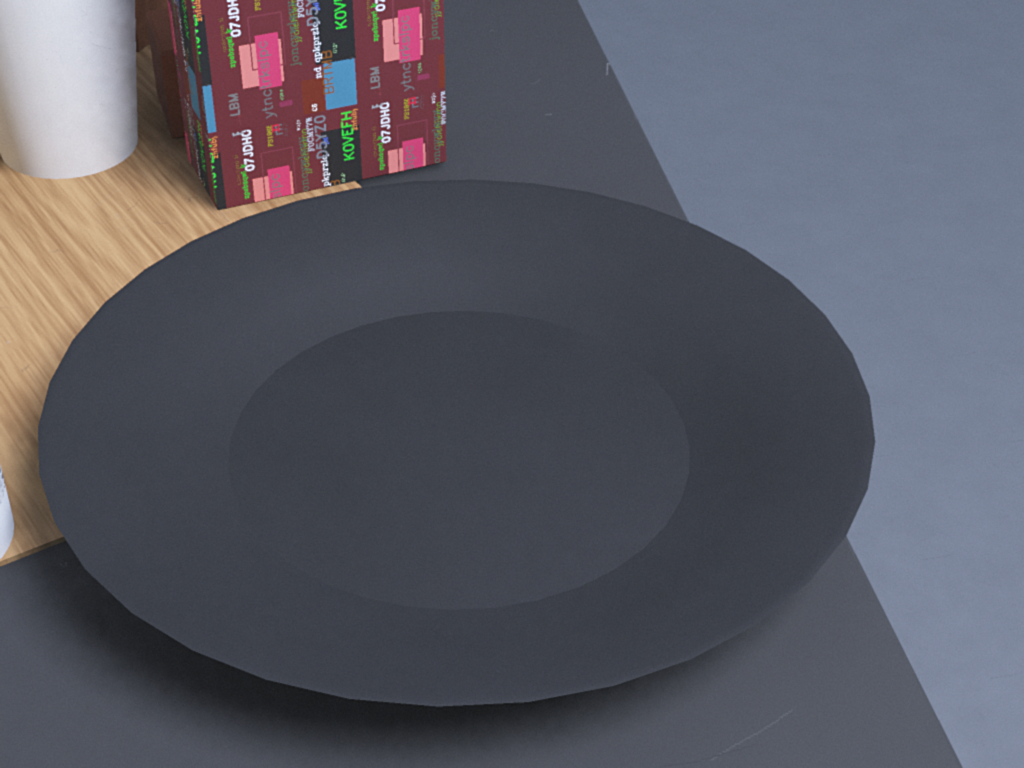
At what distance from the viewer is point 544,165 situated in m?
0.62

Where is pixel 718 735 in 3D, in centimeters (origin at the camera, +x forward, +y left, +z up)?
(39.9, -5.2, -8.9)

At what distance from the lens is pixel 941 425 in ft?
6.33

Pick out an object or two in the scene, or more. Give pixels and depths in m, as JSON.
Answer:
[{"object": "plate", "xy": [456, 442], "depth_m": 0.480}]

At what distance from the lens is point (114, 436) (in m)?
0.46

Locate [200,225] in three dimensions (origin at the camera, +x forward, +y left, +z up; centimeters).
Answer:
(58.3, 11.5, 5.9)

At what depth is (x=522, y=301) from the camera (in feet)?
1.76

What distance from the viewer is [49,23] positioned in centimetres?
56.3

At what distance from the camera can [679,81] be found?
8.677 ft

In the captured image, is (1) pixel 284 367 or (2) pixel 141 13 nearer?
(1) pixel 284 367

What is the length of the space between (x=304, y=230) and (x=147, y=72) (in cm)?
18.1

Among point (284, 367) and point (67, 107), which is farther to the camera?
point (67, 107)

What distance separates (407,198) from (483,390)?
0.09 meters

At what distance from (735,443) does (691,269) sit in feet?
0.26

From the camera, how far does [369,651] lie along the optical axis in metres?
0.40

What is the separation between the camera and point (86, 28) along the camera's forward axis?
1.875 ft

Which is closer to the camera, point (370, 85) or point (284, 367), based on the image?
point (284, 367)

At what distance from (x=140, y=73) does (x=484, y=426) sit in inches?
11.25
